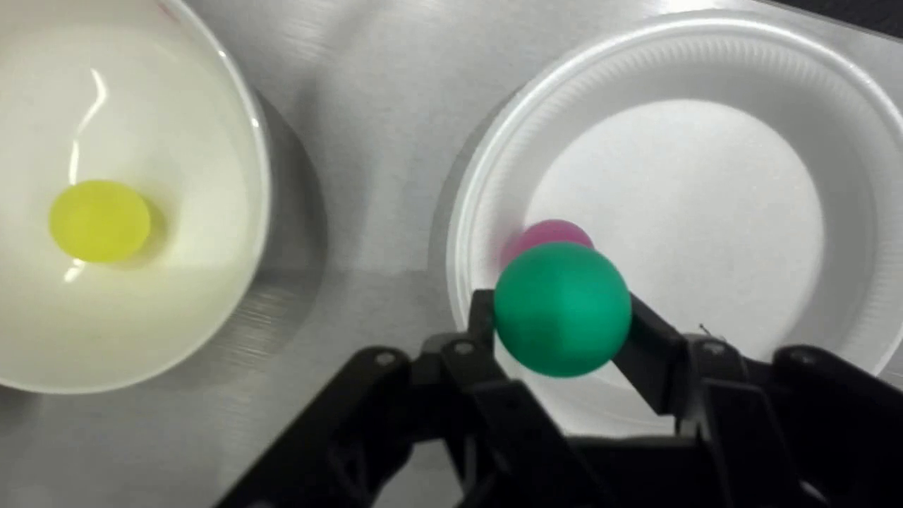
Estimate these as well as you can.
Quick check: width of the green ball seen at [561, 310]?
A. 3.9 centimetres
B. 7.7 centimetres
A.
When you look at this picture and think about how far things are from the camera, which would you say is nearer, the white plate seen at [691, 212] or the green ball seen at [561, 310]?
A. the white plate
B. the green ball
B.
